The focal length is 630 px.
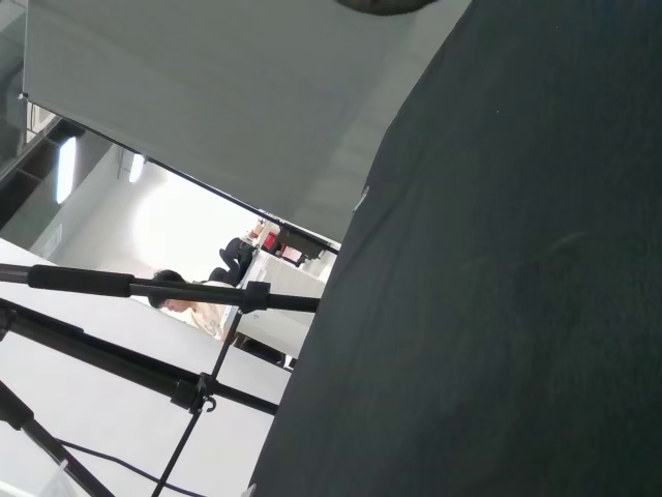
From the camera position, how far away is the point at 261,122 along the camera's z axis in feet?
6.333

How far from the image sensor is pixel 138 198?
20.976 feet

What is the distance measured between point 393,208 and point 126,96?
1563 millimetres

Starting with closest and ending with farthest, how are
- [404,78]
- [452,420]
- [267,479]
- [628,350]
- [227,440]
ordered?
[628,350] → [452,420] → [267,479] → [404,78] → [227,440]

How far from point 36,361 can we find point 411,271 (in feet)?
6.485

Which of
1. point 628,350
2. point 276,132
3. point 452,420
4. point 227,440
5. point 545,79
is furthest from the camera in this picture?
point 227,440

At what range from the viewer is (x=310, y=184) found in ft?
6.845

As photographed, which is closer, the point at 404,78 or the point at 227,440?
the point at 404,78

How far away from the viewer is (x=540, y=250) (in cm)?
26.8

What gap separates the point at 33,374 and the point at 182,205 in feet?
14.774

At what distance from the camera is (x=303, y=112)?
1.883 metres

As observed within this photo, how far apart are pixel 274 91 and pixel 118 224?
4.796 metres

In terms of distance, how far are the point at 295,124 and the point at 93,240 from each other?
15.479ft

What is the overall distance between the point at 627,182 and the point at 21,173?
20.496ft

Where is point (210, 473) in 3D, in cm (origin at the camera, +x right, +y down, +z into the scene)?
(-39.5, 72.2, 204.5)

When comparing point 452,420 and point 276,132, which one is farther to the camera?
point 276,132

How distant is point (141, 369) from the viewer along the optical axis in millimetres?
833

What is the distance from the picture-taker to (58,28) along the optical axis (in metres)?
1.813

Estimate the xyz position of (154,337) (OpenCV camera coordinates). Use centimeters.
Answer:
(-67.0, 32.8, 237.5)

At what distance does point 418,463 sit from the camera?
280 mm

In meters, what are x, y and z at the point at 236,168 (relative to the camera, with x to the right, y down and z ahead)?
(-0.319, -0.267, 2.073)

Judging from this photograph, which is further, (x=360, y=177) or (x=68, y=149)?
(x=68, y=149)

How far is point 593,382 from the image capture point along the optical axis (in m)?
0.191
